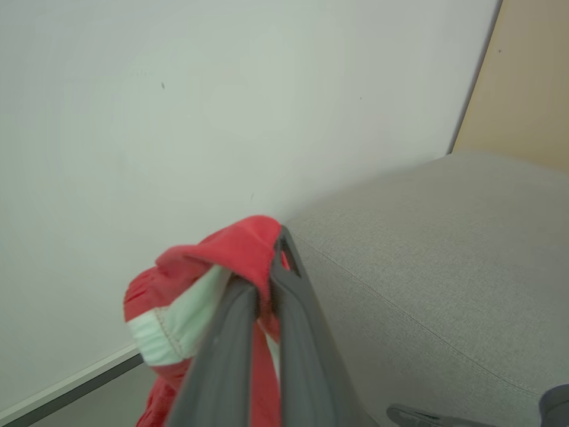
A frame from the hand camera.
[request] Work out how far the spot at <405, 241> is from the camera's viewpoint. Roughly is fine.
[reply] Its depth is about 23 inches.
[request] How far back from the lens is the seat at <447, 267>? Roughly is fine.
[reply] Maybe 20 inches.
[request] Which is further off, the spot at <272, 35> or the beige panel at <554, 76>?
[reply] The more distant is the beige panel at <554, 76>.
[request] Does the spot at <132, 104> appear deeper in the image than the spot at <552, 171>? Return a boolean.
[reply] False
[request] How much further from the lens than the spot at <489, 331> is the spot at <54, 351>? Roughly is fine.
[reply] 3 inches behind.
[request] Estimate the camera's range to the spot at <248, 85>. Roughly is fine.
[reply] 23 inches, roughly.
